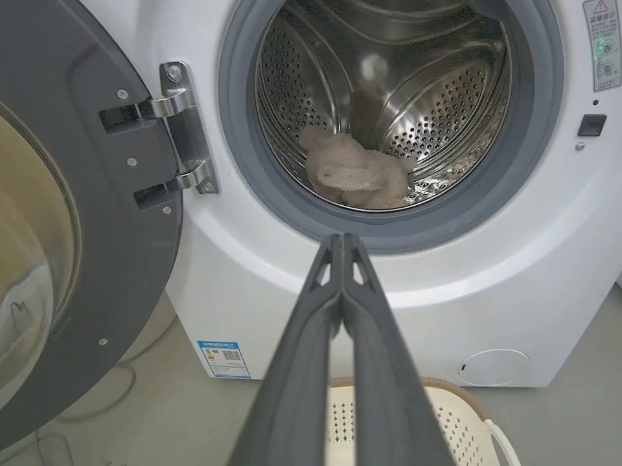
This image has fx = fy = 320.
Operator: More than 0.15 m between the camera and the surface at (85, 231)? Return a boolean.
Robot: true
Operator: From the camera's point of view, which is nearer: the surface at (227, 323) or the surface at (138, 246)?
Robot: the surface at (138, 246)
Operator: Depth to the surface at (613, 228), please. A rough figure will do.
Robot: roughly 0.31 m
